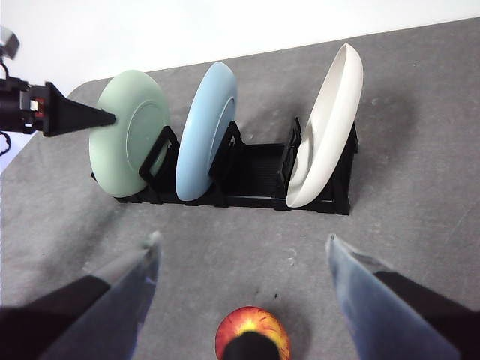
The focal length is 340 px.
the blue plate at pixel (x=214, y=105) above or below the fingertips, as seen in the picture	above
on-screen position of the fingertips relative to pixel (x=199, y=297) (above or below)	above
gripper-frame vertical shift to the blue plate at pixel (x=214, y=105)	0.9 cm up
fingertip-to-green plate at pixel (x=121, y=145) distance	39.2 cm
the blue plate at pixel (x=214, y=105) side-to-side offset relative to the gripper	3.7 cm to the left
